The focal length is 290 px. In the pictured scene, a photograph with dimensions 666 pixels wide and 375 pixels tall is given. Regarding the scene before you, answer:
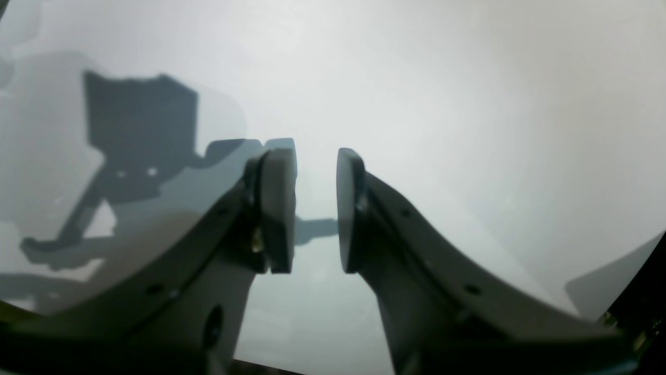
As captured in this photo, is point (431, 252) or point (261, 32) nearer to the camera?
point (431, 252)

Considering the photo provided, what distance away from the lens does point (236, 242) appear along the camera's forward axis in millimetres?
78

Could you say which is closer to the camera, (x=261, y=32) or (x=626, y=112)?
(x=261, y=32)

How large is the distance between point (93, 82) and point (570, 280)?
16.72 inches

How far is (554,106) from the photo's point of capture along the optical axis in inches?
8.10

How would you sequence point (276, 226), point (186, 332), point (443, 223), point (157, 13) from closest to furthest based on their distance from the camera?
point (186, 332) → point (276, 226) → point (157, 13) → point (443, 223)

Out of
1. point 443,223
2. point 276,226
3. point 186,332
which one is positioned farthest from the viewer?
point 443,223

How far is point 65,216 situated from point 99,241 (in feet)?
0.062

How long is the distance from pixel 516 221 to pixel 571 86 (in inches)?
4.22

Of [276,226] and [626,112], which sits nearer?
[276,226]

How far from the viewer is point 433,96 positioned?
6.79 inches

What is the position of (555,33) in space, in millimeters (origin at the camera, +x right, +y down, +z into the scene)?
(140, -97, 182)

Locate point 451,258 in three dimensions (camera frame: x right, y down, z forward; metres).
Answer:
(0.026, 0.016, 0.065)

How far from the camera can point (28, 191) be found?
0.420 ft

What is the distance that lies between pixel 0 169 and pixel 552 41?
301 millimetres

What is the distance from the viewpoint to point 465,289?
0.185ft

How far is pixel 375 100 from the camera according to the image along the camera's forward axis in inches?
6.38

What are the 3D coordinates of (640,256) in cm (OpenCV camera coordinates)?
(37.4, 8.4, 35.0)

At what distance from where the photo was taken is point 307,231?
184 mm

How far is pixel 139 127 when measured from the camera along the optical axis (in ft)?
0.433

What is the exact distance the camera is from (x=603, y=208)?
0.275 meters

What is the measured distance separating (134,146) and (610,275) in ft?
1.579

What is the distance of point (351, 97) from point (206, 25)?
0.075 meters
